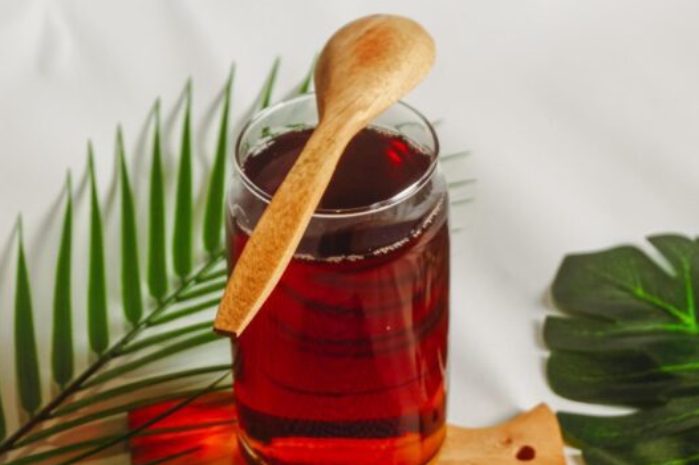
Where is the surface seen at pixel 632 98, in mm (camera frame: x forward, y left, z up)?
(1043, -183, 86)

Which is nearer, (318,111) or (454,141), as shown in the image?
(318,111)

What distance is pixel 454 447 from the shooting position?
79 cm

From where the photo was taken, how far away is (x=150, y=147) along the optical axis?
3.25ft

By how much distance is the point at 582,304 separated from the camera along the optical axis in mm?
894

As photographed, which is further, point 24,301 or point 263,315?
point 24,301

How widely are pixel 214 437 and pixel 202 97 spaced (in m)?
0.29

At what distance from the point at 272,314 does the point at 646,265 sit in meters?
0.29

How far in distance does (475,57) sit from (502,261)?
7.2 inches

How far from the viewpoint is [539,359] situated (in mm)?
869

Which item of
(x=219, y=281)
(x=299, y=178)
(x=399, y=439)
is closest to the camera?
(x=299, y=178)

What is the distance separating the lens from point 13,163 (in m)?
0.97

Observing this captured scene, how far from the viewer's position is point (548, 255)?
93 centimetres

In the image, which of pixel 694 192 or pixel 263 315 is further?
pixel 694 192

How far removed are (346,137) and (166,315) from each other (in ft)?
0.86

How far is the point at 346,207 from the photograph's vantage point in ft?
2.24

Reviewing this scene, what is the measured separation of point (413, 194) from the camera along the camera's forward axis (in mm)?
679

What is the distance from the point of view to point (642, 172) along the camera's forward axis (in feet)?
3.25

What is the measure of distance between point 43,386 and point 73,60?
0.25 metres

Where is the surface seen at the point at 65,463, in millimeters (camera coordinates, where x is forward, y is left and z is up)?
(768, 139, -113)

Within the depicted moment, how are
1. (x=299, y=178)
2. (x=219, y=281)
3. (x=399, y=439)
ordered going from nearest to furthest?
(x=299, y=178), (x=399, y=439), (x=219, y=281)

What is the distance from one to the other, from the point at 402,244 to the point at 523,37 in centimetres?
42

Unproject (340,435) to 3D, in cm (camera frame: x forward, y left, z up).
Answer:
(73, 0, -9)
